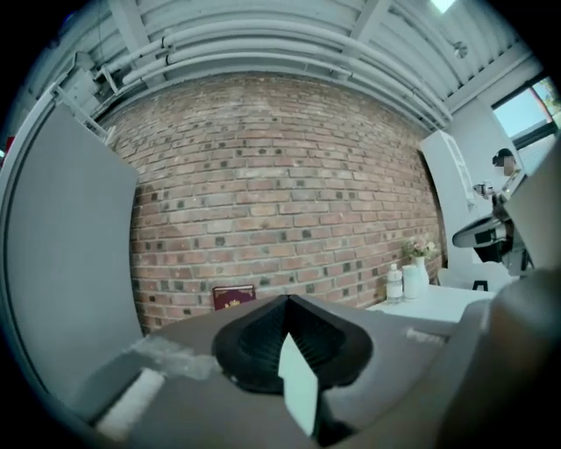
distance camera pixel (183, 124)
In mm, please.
543 mm

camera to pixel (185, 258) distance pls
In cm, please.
46.8 cm

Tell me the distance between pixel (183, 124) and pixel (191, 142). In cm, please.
19.2 cm

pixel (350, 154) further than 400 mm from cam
yes

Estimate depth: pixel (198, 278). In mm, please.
465 mm

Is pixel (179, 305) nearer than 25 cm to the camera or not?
no

